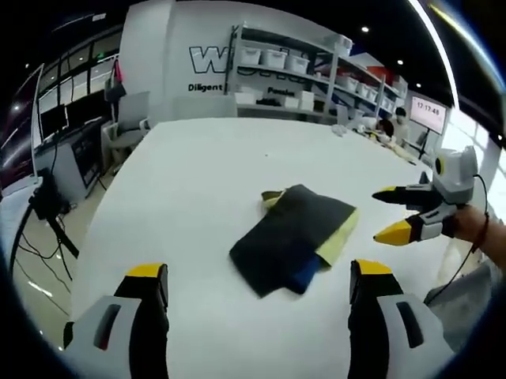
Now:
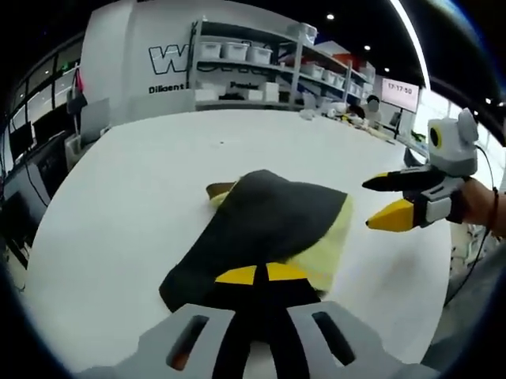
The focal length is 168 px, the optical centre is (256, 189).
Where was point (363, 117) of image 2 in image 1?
[391, 134]
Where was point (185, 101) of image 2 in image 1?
[226, 105]
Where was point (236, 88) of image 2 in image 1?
[273, 93]
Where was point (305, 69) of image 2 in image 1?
[340, 80]
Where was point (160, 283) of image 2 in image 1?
[228, 251]
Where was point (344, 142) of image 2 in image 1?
[367, 161]
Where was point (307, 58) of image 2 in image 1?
[342, 69]
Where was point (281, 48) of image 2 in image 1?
[318, 57]
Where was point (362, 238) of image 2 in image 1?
[363, 240]
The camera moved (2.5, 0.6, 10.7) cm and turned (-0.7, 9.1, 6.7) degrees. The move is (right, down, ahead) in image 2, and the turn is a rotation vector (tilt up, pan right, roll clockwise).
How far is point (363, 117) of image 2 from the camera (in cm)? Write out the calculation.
Match in image 1: (391, 134)
Lens distortion: too large to triangulate
Depth by eye ≈ 164.2 cm
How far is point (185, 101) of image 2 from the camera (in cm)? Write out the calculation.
Match in image 1: (226, 105)
Lens distortion: too large to triangulate
Depth by eye ≈ 88.6 cm
